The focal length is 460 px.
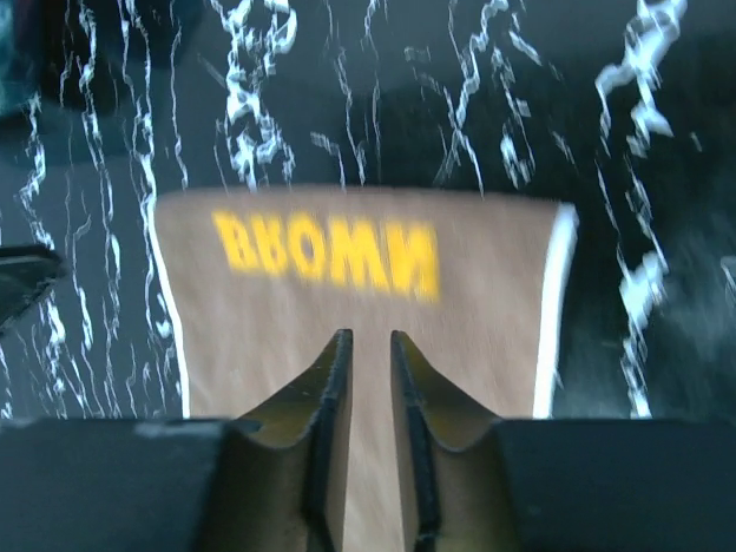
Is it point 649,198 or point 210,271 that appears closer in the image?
point 649,198

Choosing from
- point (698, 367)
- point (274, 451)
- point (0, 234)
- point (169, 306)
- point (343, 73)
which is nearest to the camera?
point (274, 451)

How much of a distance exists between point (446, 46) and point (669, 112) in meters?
0.103

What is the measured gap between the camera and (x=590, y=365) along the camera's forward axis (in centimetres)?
20.9

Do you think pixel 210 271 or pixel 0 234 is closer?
pixel 210 271

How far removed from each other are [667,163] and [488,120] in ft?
0.253

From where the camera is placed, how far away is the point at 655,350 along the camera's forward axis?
0.194 m

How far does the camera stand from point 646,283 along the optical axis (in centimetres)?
19.3

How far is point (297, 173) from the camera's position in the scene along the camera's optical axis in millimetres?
275

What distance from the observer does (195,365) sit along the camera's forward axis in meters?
0.330

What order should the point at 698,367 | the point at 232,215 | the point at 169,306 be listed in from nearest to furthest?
the point at 698,367 < the point at 232,215 < the point at 169,306

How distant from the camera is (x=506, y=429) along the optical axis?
0.034 metres

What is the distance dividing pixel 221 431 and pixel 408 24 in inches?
9.48

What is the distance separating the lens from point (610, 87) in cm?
19.0

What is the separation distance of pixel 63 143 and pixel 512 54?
14.68 inches

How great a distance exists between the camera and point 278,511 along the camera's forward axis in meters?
0.051

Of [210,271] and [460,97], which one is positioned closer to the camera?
[460,97]

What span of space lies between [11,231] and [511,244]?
488 millimetres

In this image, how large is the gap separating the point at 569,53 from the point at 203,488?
0.221m

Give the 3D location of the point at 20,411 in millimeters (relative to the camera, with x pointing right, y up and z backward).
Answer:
(-379, -147, -503)

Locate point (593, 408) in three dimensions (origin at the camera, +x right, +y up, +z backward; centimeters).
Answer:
(10.5, -6.2, -21.0)

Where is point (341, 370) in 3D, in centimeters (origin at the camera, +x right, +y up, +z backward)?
(-0.6, -2.2, -10.6)

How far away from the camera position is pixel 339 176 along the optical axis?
26.2 centimetres
